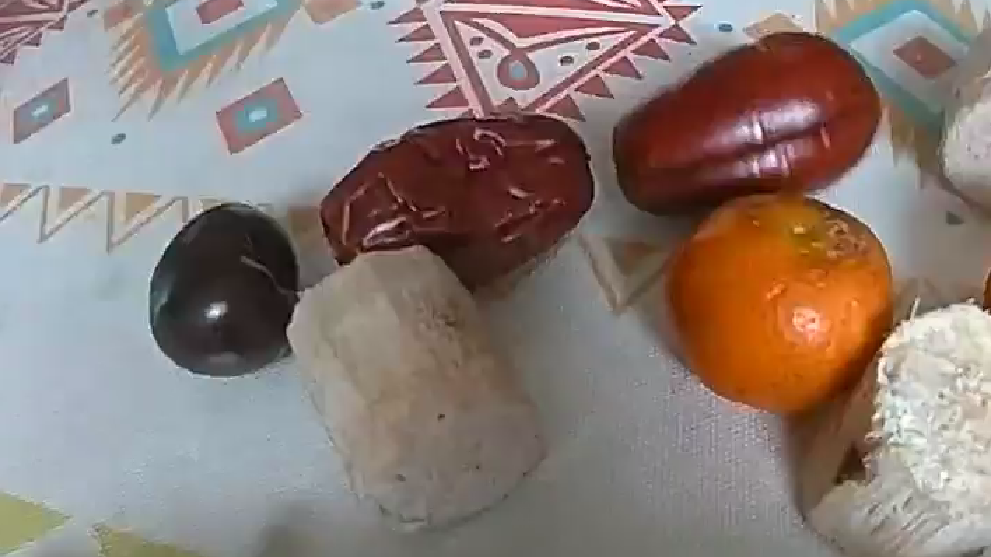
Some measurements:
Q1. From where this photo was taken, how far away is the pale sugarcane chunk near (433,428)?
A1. Approximately 10.2 centimeters.

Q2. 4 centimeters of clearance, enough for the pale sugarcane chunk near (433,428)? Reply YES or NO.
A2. YES.

